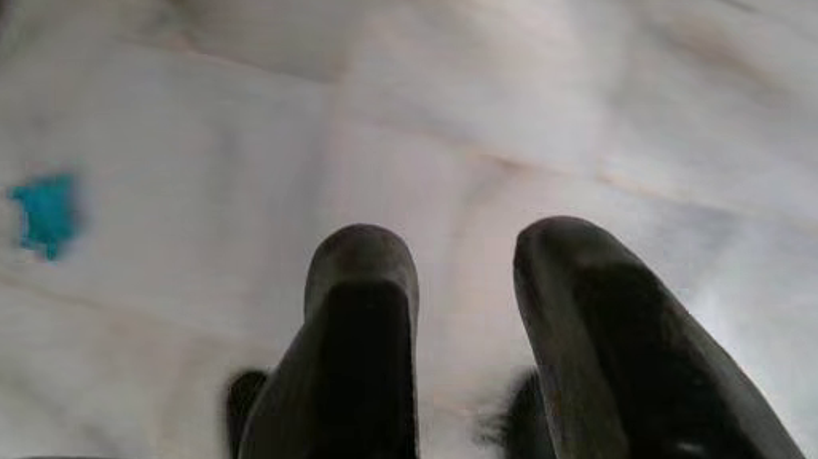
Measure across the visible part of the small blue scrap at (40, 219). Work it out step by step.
Actual size ≈ 6.7 cm
Edges: (21, 223), (76, 213)
Apparent size = √((76 - 21)² + (223 - 213)²) = 56 px
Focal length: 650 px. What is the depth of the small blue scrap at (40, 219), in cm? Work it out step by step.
Distance = focal length × actual size / apparent size = 650 × 6.7 / 56 = 77.8 cm
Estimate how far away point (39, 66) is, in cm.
82.3
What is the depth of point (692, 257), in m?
0.607
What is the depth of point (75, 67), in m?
0.817
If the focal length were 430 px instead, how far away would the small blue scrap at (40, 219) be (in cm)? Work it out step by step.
Distance = focal length × actual size / apparent size = 430 × 6.7 / 56 = 51.4 cm
